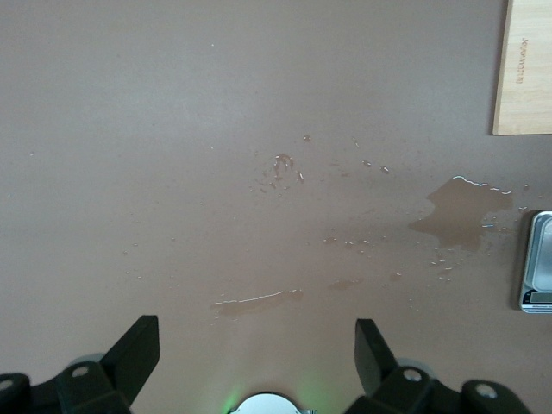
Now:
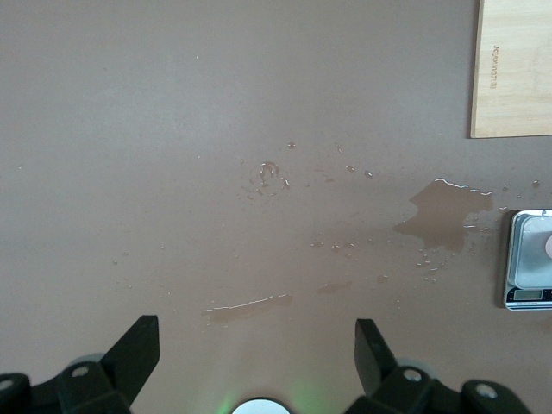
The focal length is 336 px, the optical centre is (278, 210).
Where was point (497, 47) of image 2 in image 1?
[525, 40]
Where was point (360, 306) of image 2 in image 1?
[371, 304]
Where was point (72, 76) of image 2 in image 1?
[85, 62]
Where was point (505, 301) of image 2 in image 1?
[521, 303]
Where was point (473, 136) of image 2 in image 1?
[495, 133]
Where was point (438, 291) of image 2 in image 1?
[452, 290]
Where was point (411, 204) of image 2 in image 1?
[428, 202]
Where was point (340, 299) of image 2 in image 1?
[351, 296]
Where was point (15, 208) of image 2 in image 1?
[26, 195]
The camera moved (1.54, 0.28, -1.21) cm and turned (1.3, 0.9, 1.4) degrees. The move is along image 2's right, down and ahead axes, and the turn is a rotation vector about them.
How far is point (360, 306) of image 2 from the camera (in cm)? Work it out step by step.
Same point in image 1: (371, 304)
Lens distortion: small
Without the rotation = (371, 304) rotated by (-1.3, -0.9, -1.4) degrees = (368, 310)
Shift in x = 368 - 360 = 8 px, too small to triangulate
Estimated depth ≈ 68.5 cm
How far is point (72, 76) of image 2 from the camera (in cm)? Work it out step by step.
Same point in image 1: (85, 62)
Lens distortion: small
Without the rotation = (85, 62) rotated by (-1.3, -0.9, -1.4) degrees = (76, 74)
Shift in x = 76 - 72 = 4 px, too small to triangulate
Estimated depth ≈ 59.8 cm
